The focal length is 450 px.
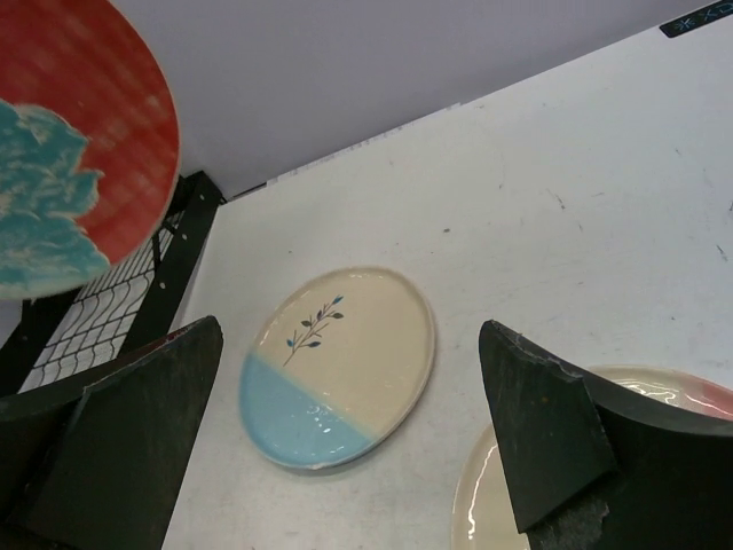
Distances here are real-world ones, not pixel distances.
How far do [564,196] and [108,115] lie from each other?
387 mm

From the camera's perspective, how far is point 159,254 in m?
0.59

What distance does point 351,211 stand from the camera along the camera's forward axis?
0.56 m

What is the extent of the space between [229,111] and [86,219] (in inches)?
15.43

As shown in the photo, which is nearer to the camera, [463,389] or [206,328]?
[206,328]

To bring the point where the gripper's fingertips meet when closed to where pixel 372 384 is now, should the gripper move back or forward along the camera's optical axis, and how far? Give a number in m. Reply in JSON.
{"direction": "forward", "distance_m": 0.239}

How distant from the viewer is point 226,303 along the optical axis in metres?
0.57

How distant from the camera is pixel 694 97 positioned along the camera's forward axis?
0.42 m

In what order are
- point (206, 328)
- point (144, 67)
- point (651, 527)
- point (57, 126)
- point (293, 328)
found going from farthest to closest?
point (293, 328)
point (144, 67)
point (57, 126)
point (206, 328)
point (651, 527)

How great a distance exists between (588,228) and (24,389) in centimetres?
75.2

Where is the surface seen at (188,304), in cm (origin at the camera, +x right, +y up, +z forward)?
(-24.2, -3.1, 60.6)

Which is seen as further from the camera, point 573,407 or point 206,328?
point 206,328

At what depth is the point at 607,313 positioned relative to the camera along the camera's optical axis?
0.34 meters

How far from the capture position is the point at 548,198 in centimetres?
43.1

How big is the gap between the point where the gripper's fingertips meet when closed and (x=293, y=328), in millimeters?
332

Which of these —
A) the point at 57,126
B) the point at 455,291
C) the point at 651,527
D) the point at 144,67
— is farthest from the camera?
the point at 455,291

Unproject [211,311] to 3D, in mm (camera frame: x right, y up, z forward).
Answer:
(-199, -38, 572)

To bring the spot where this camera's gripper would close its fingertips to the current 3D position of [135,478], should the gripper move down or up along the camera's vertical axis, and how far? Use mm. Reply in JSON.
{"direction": "down", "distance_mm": 26}

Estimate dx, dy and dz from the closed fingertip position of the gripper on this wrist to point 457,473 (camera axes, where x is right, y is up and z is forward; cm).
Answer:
(7.1, -12.1, 17.0)

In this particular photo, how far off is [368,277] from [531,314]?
0.558 feet

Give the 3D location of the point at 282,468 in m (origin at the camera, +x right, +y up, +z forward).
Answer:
(-0.073, -0.162, 0.387)

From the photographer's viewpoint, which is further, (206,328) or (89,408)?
(206,328)

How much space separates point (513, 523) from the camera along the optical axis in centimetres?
27.9

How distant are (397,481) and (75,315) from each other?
625mm

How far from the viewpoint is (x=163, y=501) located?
0.11 meters

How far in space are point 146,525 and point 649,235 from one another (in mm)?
392

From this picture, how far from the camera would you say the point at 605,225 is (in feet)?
1.26
